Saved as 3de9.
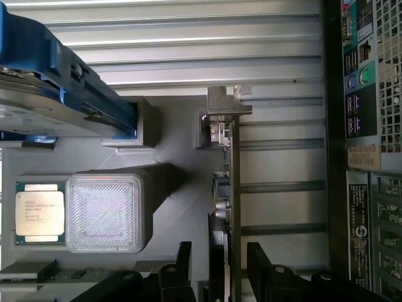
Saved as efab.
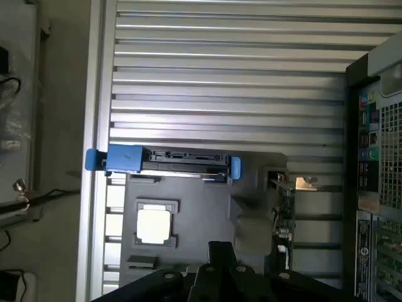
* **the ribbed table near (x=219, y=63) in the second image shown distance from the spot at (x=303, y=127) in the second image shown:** 14.9 cm.
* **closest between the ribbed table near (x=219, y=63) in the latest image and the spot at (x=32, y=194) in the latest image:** The ribbed table near (x=219, y=63) in the latest image.
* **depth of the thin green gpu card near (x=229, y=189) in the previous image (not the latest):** 15.0 cm.
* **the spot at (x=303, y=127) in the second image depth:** 34.7 cm.
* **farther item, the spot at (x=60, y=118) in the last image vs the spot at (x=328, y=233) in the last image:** The spot at (x=60, y=118) in the last image.
